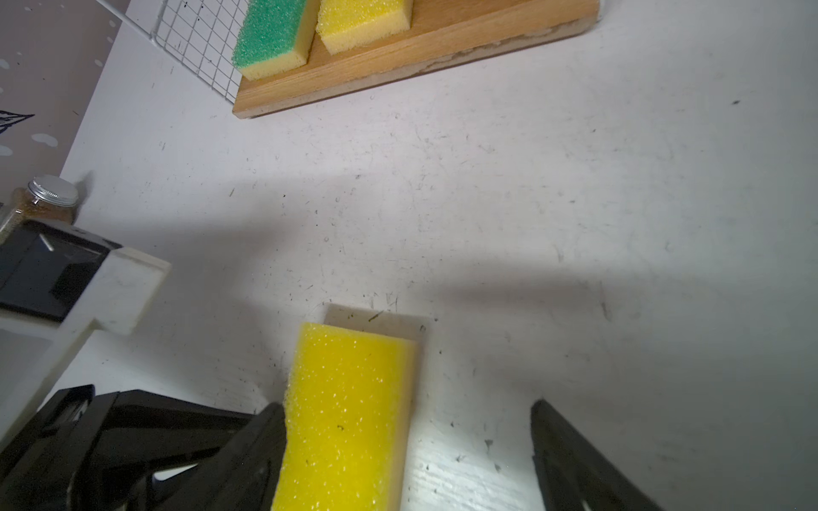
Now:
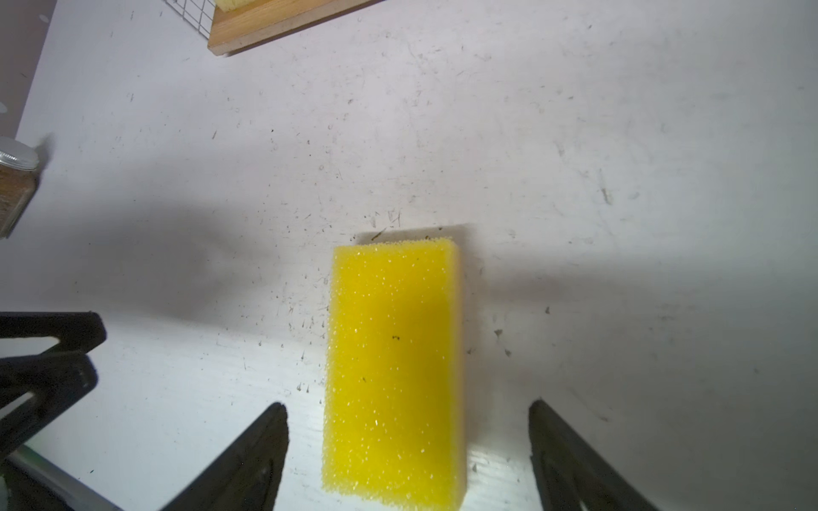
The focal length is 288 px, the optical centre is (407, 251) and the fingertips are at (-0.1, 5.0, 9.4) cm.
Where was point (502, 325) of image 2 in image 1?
[492, 434]
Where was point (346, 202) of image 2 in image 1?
[347, 277]
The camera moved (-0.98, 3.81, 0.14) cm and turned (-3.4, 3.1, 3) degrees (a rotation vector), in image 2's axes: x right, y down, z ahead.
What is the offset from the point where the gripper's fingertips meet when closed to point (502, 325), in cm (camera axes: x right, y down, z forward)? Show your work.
Match in image 1: (492, 434)
Lens distortion: small
Without the rotation = (492, 434) rotated by (3.4, -3.1, -3) degrees = (481, 404)
Shift in y = 404 - 325 = 79 px
Pixels from centre = 404 - 251 = 153 px
Depth = (focal length * move down - pixels from centre * move ahead) / shift = (288 * 3.81 - 153 * 0.14) / 79 = (1097.28 - 21.42) / 79 = 1075.86 / 79 = 13.6 cm
Right of the camera ~ 4.5 cm
Down from the camera ~ 3.3 cm
From the fingertips = (right, down, depth) - fingertips = (4.5, 3.3, 13.6) - (-0.1, 5.0, 9.4) = (4.6, -1.7, 4.2) cm
Between the fingers? no
